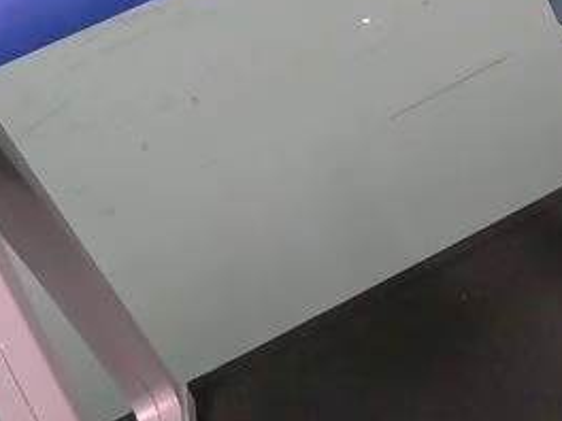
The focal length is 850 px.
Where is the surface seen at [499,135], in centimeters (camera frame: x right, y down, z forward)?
(19.0, -6.6, 72.0)

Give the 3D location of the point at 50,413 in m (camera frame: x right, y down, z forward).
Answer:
(-0.073, 0.064, 0.282)

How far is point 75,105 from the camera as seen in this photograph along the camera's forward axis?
66.3 cm

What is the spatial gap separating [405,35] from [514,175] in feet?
0.536

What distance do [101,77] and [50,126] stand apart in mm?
56

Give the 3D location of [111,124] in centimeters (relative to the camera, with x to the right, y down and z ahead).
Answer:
(-13.1, -6.9, 67.2)

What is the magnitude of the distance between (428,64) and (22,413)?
49.3 cm

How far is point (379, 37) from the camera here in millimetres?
676

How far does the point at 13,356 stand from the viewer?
0.279 meters

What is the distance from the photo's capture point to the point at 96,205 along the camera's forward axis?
2.284 ft

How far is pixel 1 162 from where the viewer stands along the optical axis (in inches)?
13.09

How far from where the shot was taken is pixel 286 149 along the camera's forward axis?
701 millimetres

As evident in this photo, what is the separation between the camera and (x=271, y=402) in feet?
1.319

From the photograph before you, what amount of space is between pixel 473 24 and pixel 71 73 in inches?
12.72

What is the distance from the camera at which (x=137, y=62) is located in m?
0.656

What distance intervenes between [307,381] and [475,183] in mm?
381

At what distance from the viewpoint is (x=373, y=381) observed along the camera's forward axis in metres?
0.381

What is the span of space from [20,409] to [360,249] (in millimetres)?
485
